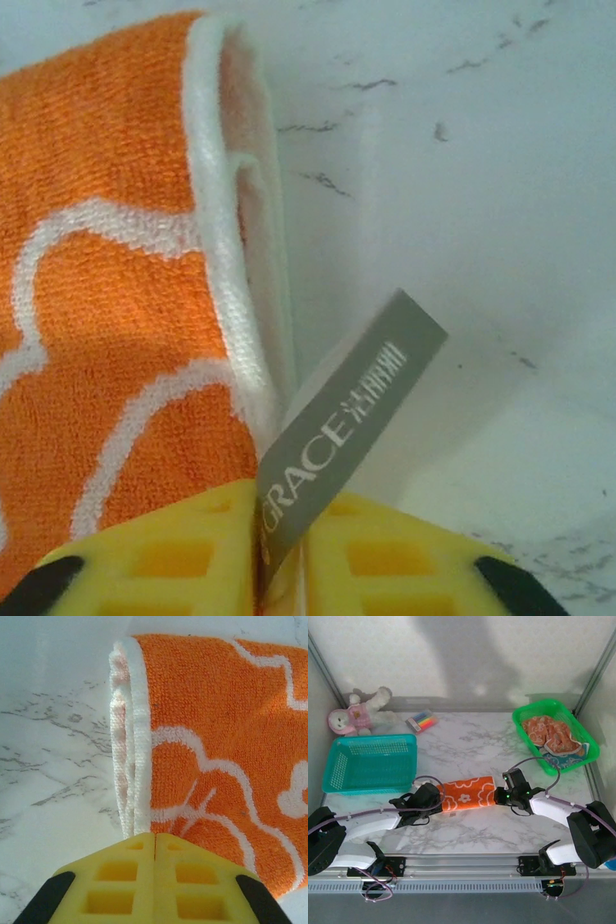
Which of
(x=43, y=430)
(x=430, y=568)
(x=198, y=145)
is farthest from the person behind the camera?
(x=43, y=430)

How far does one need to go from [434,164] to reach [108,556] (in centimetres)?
8.6

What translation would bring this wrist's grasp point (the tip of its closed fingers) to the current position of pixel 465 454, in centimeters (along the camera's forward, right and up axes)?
(0.4, 3.5, 0.9)

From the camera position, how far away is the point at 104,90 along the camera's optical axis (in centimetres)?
9.5

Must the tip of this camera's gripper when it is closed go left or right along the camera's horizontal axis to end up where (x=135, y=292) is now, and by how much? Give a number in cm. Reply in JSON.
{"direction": "left", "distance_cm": 2.8}

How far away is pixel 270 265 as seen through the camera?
10.3cm

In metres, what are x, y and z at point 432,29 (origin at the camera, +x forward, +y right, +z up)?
(0.100, 0.024, 0.054)

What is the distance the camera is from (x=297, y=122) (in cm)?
10.8

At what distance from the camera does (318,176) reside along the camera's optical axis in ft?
0.349

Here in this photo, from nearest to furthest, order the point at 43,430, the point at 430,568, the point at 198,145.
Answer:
the point at 430,568 → the point at 198,145 → the point at 43,430

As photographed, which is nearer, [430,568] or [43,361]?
[430,568]

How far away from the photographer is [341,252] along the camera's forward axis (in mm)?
105

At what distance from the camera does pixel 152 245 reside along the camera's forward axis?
0.093 m

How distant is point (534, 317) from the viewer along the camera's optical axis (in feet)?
0.307

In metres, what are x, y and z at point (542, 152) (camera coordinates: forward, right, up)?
(0.094, 0.042, 0.028)

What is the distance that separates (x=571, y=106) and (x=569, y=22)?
0.60 inches

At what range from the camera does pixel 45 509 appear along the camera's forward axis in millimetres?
110

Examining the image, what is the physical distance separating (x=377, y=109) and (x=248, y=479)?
0.249 feet

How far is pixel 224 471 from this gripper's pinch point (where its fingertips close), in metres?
0.013

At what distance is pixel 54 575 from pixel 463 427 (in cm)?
7.2

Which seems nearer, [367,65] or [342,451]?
[342,451]

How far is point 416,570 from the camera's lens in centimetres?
7.1

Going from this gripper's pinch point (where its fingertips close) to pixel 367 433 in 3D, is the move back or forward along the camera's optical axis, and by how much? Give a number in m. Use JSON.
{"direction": "back", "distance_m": 0.017}

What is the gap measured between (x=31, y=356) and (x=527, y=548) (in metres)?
0.108

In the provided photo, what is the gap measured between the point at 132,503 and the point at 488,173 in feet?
0.316

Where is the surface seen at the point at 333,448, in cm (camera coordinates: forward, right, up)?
(7.4, 0.4, -2.0)

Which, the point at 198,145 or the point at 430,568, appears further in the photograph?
the point at 198,145
